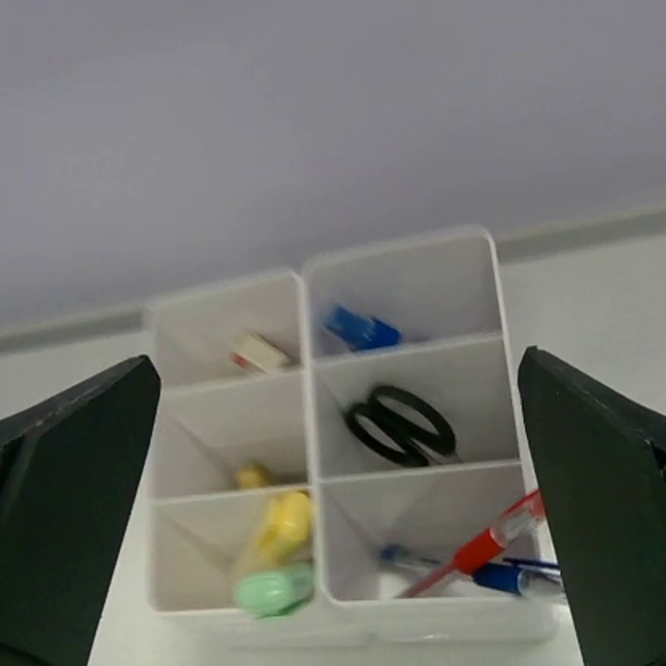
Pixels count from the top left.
The tray seen at (311,380) — depth? No need to be exact.
30 cm

Need depth of the blue pen seen at (516,580) from the camera. No need to be exact.
25 cm

Identify whichever of the eraser seen at (260,353) and the yellow marker seen at (279,524) lies farther from the camera.
The eraser

With the gripper opened to 0.7 cm, will the pale-green marker seen at (272,589) fit between the fingers? Reply YES or NO.
NO

